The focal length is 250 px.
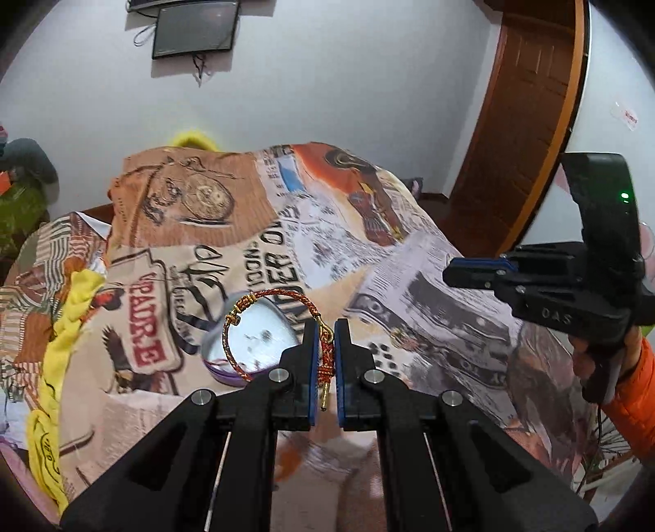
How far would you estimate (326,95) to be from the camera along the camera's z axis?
1.197m

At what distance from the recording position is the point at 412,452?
4.6cm

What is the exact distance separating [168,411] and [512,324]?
17.41 inches

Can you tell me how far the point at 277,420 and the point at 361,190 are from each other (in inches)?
24.50

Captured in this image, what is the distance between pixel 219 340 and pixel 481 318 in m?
0.334

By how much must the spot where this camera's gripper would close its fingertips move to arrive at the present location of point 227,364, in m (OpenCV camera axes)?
(-0.098, 0.063, 0.087)

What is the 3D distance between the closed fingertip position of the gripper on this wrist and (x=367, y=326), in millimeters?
131

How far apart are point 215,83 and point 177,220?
978 millimetres

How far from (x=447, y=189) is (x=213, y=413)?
95.56 inches

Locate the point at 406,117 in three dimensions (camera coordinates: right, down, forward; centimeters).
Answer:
(53.7, -101.1, 147.6)

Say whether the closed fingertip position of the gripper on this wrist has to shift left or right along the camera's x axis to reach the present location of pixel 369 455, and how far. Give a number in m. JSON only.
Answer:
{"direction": "right", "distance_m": 0.030}

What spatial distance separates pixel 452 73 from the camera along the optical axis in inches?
51.16

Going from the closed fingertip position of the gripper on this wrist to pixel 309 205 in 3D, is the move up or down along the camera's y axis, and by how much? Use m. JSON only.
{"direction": "up", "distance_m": 0.145}

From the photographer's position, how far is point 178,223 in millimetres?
423

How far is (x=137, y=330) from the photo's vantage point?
212 mm

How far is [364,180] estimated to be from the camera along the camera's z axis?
65.6 centimetres

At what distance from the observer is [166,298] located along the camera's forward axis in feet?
0.845

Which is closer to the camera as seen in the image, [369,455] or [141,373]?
[369,455]

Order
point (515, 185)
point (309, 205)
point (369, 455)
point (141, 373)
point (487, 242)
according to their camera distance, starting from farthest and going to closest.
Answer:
point (487, 242), point (515, 185), point (309, 205), point (141, 373), point (369, 455)

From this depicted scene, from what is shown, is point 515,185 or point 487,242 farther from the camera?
point 487,242

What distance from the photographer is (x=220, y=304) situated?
279mm

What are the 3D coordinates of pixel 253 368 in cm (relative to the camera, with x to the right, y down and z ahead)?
(-7.0, 9.7, 21.2)

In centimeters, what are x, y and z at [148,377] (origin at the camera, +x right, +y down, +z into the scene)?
(-18.3, 11.6, 18.7)

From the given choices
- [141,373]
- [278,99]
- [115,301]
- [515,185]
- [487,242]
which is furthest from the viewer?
[487,242]

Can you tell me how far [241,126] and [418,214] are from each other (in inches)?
41.95

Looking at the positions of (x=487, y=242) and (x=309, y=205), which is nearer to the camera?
(x=309, y=205)

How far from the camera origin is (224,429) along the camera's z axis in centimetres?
6.1
